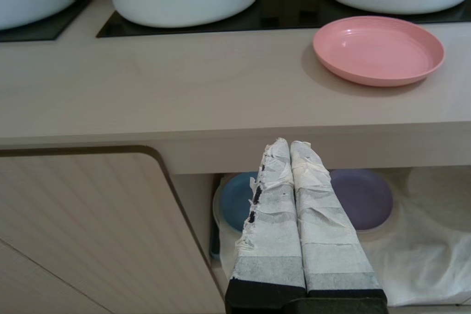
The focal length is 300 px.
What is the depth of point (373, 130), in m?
0.40
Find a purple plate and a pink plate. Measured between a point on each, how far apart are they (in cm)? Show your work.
Purple plate: pixel (361, 188), depth ~ 82.6 cm
Pink plate: pixel (379, 51), depth ~ 50.4 cm
Difference across the image ~ 26.2 cm
Depth difference = 82.6 - 50.4 = 32.2 cm
Straight-line distance = sqrt(difference across the image**2 + depth difference**2) = sqrt(26.2**2 + 32.2**2) = 41.5 cm
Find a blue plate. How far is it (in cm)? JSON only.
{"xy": [238, 194], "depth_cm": 82.9}
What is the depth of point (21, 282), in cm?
84.8
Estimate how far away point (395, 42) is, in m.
0.52
